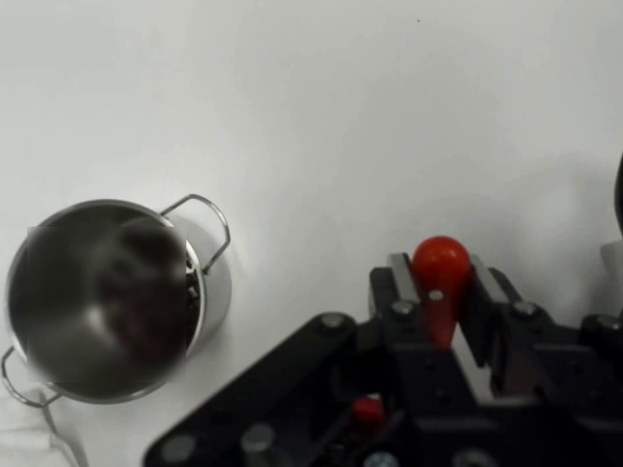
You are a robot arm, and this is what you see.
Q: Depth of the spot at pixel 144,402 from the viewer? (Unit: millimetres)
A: 297 mm
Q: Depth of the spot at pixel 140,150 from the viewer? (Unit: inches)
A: 12.0 in
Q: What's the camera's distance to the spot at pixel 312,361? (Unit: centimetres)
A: 10.5 cm
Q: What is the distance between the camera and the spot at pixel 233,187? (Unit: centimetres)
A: 29.9 cm
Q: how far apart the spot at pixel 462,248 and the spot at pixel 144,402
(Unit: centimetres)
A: 22.5 cm
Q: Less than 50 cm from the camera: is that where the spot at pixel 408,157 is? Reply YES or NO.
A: YES
